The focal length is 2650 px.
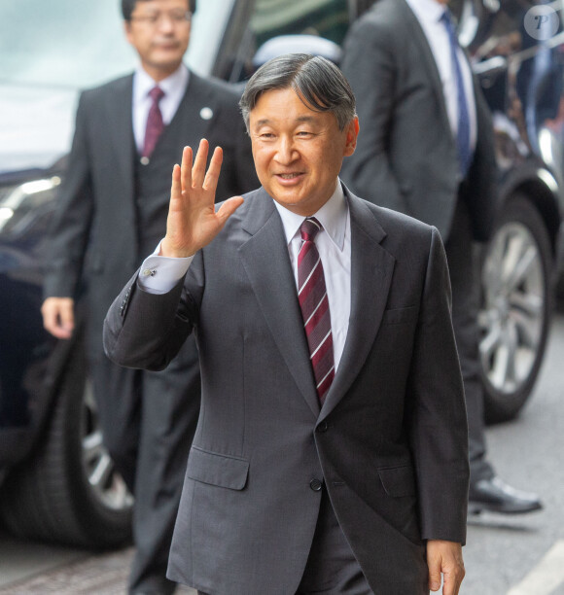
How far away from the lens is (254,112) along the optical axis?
15.5ft

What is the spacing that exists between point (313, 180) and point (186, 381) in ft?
10.7

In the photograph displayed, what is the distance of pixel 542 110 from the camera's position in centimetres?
1252

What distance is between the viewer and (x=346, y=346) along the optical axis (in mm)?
4836

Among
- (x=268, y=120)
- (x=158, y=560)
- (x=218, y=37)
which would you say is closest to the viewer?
(x=268, y=120)

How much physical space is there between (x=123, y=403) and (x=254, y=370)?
10.9 feet

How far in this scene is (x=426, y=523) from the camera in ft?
16.6

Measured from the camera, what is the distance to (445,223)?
9273mm

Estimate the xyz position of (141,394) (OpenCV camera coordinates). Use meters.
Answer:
(-0.44, 0.30, 8.23)

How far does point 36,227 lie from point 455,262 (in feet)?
7.51

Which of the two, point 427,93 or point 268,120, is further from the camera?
point 427,93

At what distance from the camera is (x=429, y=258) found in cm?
507

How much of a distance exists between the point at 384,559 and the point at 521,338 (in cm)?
802

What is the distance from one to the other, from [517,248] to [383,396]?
25.2 ft

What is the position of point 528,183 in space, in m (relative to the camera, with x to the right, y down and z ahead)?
(1.17, -0.54, 12.56)

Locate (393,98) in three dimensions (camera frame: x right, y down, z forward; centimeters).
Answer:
(38, -68, 909)

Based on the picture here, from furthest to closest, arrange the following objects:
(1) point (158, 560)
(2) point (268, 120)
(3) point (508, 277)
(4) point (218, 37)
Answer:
(3) point (508, 277) → (4) point (218, 37) → (1) point (158, 560) → (2) point (268, 120)

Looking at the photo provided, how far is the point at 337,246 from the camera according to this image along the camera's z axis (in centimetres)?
502

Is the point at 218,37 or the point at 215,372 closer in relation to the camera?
the point at 215,372

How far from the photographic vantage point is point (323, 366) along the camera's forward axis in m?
4.90

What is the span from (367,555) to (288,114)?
2.78ft

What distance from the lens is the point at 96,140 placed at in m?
7.99

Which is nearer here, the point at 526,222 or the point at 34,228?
the point at 34,228
